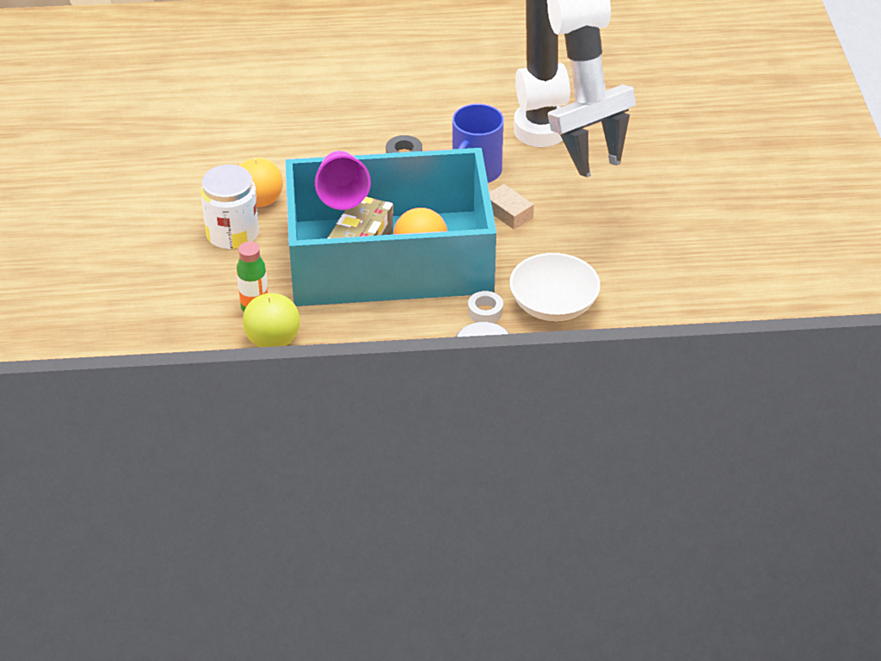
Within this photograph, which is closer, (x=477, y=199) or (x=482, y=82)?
(x=477, y=199)

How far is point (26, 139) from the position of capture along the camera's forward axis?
2846 millimetres

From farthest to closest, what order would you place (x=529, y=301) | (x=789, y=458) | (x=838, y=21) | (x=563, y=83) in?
(x=838, y=21) → (x=563, y=83) → (x=529, y=301) → (x=789, y=458)

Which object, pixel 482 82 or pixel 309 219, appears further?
pixel 482 82

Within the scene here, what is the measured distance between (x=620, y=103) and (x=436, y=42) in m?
0.619

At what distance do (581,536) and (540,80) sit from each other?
827 mm

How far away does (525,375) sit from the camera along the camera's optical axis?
6.760ft

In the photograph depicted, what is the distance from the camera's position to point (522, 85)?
2776mm

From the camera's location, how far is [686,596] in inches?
94.19

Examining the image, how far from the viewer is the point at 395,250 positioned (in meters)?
2.501

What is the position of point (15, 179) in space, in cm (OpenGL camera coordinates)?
(-68.3, 24.3, -277.2)

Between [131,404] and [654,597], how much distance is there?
80.0 centimetres

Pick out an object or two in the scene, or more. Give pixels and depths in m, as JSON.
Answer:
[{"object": "cup", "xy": [341, 181], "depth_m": 2.622}, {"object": "jar", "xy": [230, 206], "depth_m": 2.586}]

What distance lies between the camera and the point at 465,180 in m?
2.666

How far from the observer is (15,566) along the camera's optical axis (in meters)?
2.233

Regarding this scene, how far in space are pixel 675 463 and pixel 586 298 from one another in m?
0.427

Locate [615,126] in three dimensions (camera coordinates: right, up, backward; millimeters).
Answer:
(256, 298, -2523)

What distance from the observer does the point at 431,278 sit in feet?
8.351
